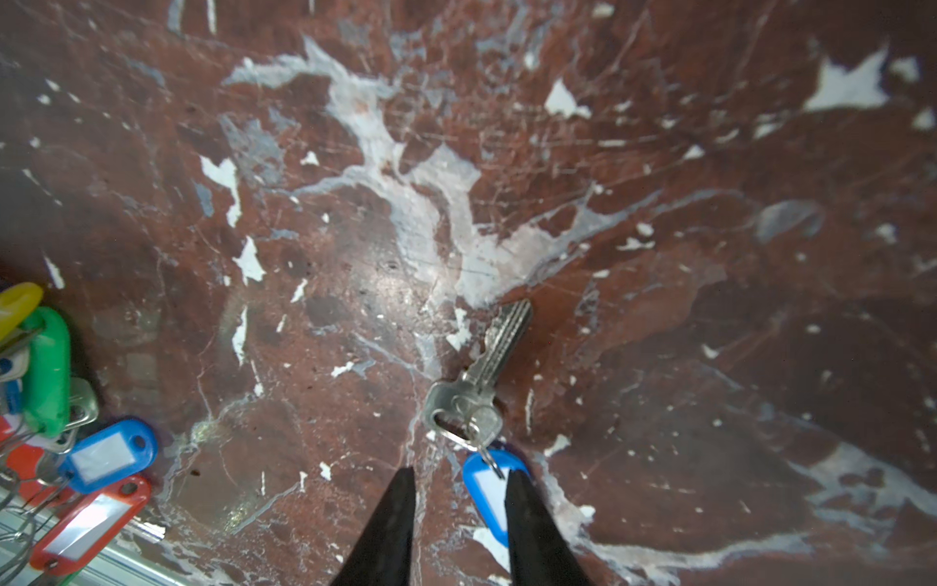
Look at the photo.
**Move the jaws to point at the blue tag near x=486, y=485: how far each way in metres?**
right 0.011 m, down 0.017 m

**Move the jaws to point at the silver key near x=479, y=373: how far each way in metres?**
right 0.008 m, up 0.024 m

**Does the TCP fall short of the blue tag near x=486, y=485 after 0.03 m along its heading?**
nope

